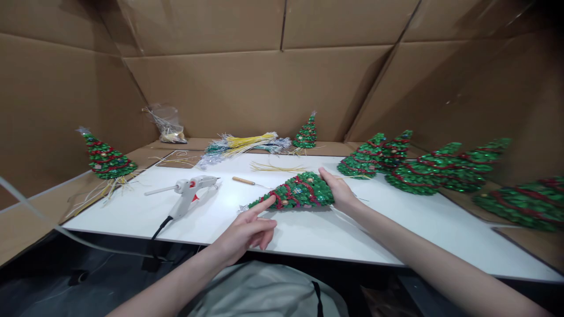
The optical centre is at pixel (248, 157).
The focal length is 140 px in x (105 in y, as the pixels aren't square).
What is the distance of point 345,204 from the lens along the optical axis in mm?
253

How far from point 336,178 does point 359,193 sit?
0.140 m

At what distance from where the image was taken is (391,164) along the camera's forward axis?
417 mm

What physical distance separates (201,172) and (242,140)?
251 millimetres

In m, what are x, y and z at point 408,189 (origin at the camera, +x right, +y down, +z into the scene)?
(0.410, 0.110, 0.353)

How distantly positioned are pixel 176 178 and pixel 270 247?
1.144 ft

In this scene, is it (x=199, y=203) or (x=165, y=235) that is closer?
(x=165, y=235)

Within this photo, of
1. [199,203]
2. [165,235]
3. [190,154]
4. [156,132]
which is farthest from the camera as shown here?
[156,132]

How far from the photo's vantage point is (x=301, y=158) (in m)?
0.524

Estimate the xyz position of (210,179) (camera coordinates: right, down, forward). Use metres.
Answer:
(-0.093, 0.071, 0.340)

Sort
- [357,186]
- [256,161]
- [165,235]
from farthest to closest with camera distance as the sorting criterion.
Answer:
1. [256,161]
2. [357,186]
3. [165,235]

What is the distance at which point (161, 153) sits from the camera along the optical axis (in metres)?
0.580

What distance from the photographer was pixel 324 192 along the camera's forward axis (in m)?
0.270

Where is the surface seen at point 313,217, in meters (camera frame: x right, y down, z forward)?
(0.139, 0.170, 0.295)

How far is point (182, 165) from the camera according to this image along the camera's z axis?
49.5 cm

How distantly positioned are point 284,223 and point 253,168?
0.770ft

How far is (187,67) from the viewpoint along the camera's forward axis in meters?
0.963

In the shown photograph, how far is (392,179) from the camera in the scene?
380 mm

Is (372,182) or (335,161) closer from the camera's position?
(372,182)

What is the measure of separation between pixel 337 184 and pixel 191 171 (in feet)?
1.358

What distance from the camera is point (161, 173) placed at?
1.487 ft

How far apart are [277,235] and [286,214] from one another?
58 millimetres
